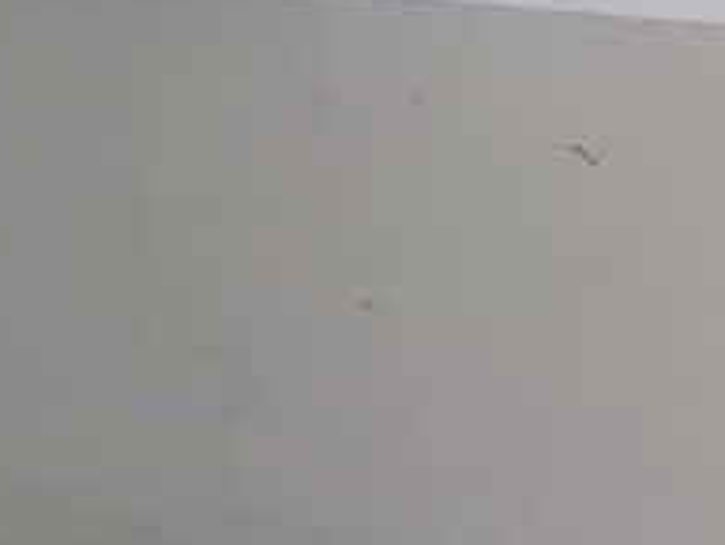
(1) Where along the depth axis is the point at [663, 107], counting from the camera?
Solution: The depth is 56.4 centimetres.
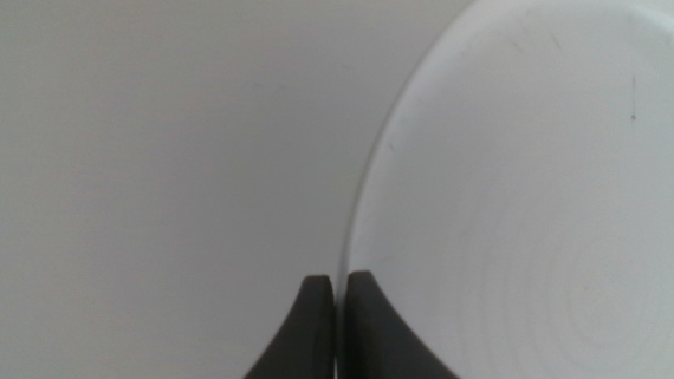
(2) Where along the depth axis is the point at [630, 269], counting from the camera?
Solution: The depth is 15.5 centimetres.
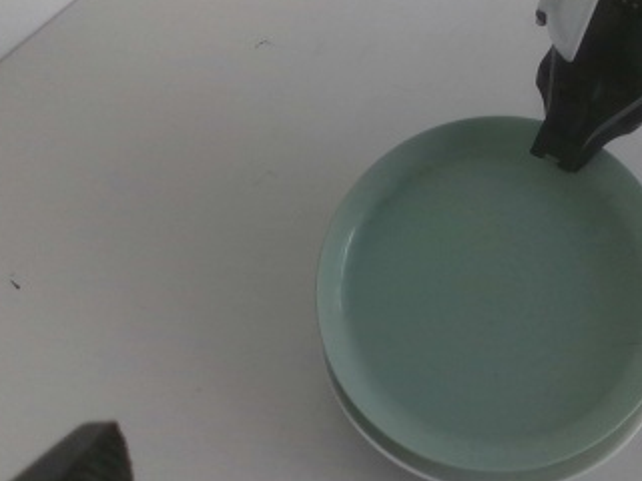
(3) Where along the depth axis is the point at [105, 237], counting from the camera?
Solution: The depth is 58.9 centimetres.
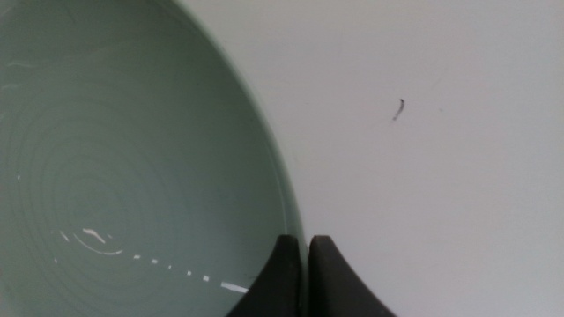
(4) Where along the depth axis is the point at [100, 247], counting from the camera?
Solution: The depth is 16.9 centimetres.
